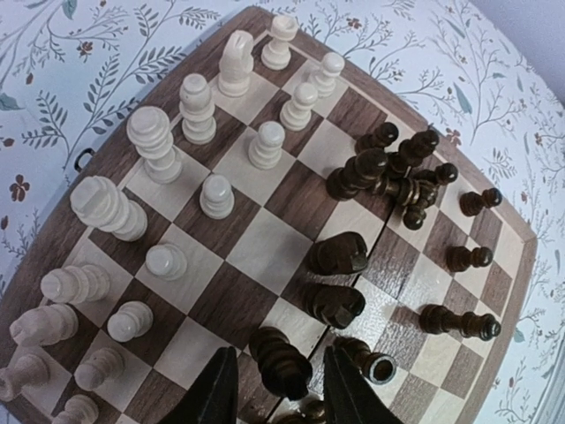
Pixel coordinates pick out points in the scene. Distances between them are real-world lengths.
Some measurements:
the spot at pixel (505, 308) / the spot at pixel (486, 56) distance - 28 cm
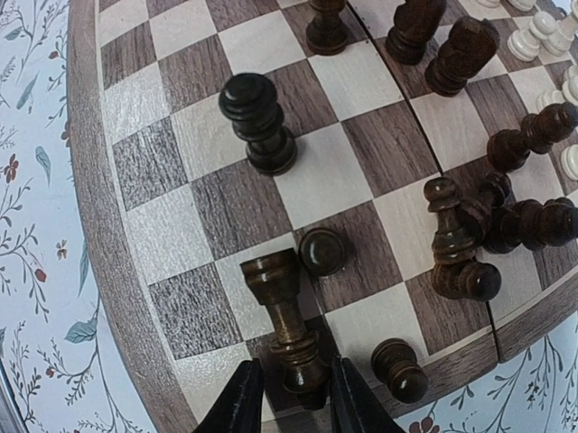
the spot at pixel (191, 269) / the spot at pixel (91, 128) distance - 8 cm
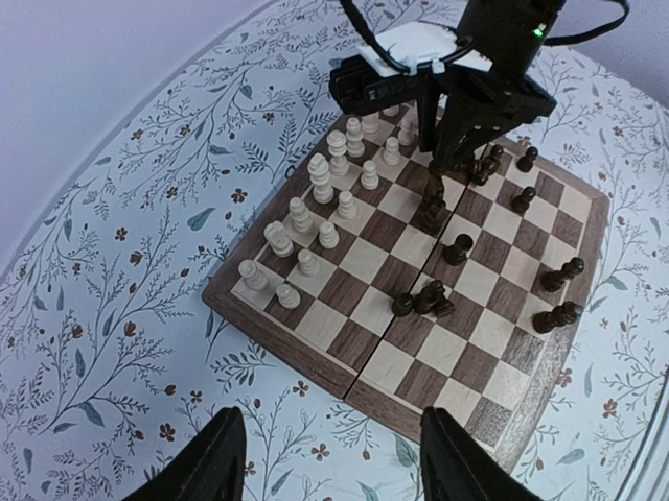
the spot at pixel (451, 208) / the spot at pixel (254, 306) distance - 18 cm
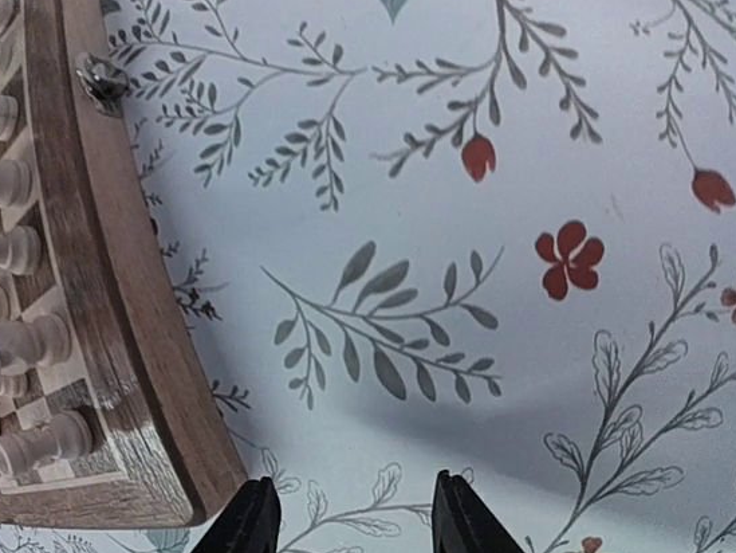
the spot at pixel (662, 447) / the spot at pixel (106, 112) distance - 19 cm
